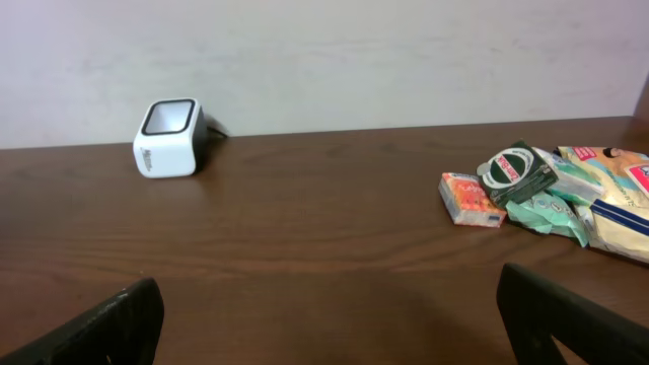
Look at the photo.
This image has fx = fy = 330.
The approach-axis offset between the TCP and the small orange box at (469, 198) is 25.2 centimetres.
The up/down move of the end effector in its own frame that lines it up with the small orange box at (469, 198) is 9.7 centimetres down.
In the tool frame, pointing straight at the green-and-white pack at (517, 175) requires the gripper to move down.
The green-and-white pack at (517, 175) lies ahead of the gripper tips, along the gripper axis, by 24.3 centimetres.
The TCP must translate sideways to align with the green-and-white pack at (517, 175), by 20.3 centimetres to the right.
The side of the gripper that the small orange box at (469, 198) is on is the right.
